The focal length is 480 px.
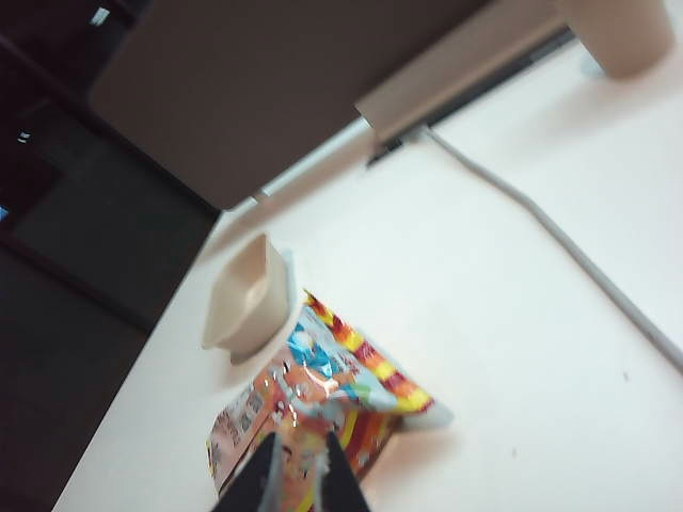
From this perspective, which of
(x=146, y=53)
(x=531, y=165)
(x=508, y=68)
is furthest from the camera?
(x=146, y=53)

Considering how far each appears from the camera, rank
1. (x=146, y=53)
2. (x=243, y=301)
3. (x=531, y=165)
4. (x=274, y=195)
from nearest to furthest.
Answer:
(x=531, y=165) → (x=243, y=301) → (x=146, y=53) → (x=274, y=195)

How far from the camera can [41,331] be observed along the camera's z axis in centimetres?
266.8

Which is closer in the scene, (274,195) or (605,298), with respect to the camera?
(605,298)

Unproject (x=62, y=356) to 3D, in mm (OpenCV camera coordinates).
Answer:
(-1564, 562, 2675)

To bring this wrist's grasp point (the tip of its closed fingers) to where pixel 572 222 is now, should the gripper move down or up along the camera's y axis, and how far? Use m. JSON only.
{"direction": "up", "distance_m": 0.059}

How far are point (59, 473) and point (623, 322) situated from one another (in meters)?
2.830

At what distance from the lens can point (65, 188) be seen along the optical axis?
10.262ft

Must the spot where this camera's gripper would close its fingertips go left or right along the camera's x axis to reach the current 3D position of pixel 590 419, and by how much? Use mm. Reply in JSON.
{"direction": "right", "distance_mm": 130}

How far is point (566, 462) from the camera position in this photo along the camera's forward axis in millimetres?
239

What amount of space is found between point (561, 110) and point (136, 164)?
11.948ft

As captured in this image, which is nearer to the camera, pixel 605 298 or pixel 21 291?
pixel 605 298

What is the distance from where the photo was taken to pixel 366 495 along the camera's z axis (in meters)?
0.313

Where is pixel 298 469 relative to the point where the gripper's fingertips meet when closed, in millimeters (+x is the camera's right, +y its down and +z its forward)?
(-21, 95, 203)

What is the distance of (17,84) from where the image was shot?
311.7 centimetres

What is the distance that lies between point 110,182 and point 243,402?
3468mm

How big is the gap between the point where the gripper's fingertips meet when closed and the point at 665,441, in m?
0.195

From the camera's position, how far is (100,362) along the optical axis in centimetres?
279.5

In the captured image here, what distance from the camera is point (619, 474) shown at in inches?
8.61

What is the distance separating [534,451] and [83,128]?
3.811 meters

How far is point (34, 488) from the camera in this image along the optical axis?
7.483 ft

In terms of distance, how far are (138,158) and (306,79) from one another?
10.775ft

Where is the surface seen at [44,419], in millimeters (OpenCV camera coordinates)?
(-1536, 838, 2465)

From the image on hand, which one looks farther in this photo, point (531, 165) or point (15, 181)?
point (15, 181)

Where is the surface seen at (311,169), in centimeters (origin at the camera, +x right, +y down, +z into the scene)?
(-6.5, -15.3, 86.5)

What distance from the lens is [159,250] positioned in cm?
340.3

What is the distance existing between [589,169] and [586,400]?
18.3 cm
